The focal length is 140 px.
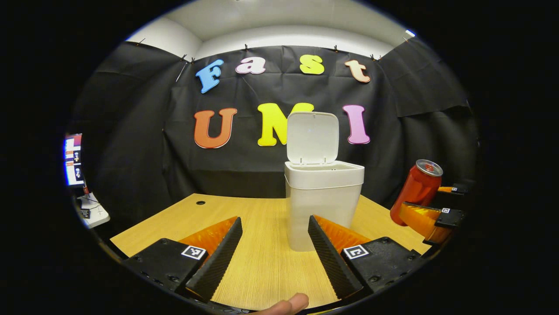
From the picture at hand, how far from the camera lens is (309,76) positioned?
0.79m

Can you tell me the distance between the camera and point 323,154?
1.517 ft

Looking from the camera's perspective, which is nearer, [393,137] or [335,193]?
[335,193]

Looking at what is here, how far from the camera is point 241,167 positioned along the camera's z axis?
783 millimetres

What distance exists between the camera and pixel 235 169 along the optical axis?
0.78m

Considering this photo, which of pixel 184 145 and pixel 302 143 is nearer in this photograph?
pixel 302 143

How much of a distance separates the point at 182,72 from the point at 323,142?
1209 mm

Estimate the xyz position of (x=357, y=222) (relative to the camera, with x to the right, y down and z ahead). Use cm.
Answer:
(31.9, 28.5, 44.3)

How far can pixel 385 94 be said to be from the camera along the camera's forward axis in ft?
2.32

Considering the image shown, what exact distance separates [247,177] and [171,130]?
25.10 inches

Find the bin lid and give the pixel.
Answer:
(312, 137)

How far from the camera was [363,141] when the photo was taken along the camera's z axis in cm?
76.1

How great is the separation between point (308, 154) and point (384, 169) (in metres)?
0.71

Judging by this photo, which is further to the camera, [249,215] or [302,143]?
[249,215]

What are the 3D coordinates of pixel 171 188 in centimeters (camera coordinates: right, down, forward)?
(-74.1, 22.6, 75.4)

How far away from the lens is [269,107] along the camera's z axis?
78.6 cm

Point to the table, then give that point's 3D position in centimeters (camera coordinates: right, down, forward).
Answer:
(262,258), at (-4.2, 30.7, 29.3)

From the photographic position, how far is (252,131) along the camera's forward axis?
791 millimetres

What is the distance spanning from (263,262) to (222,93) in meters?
1.01
